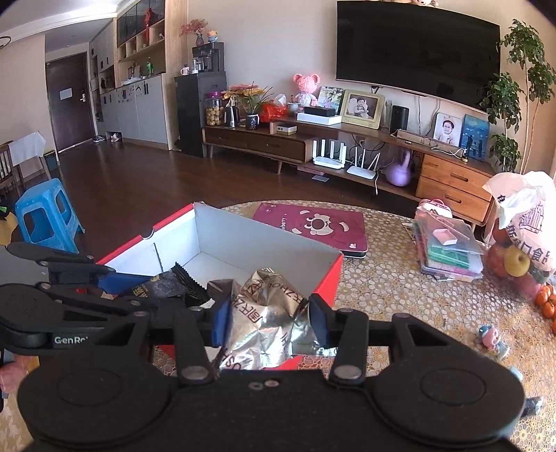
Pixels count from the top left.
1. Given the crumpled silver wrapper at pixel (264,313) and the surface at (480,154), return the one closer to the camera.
crumpled silver wrapper at pixel (264,313)
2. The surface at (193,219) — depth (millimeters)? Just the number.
460
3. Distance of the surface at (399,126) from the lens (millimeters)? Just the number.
1522
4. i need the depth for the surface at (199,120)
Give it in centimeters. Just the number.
231
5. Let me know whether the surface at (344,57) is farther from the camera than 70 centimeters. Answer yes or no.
Yes
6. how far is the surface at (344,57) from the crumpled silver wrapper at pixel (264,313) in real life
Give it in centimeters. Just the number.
203
